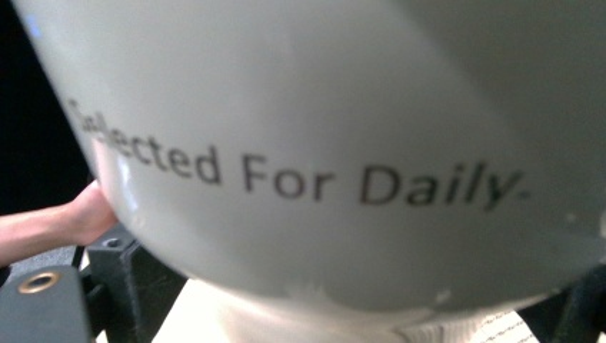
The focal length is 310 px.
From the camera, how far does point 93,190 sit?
362 millimetres

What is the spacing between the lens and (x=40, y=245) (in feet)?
1.129

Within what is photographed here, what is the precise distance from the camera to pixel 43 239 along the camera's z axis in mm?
343

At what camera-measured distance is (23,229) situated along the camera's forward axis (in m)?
0.338
